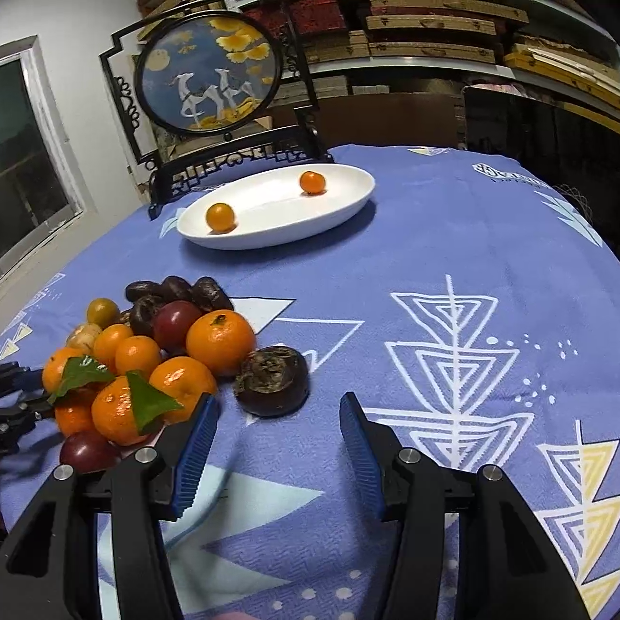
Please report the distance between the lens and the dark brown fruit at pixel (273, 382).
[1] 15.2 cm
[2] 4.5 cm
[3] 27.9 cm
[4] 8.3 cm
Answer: [1] 15.2 cm
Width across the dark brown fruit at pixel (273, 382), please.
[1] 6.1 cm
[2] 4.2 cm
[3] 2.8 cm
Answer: [2] 4.2 cm
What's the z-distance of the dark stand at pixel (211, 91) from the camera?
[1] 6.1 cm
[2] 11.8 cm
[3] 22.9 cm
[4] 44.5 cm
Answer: [4] 44.5 cm
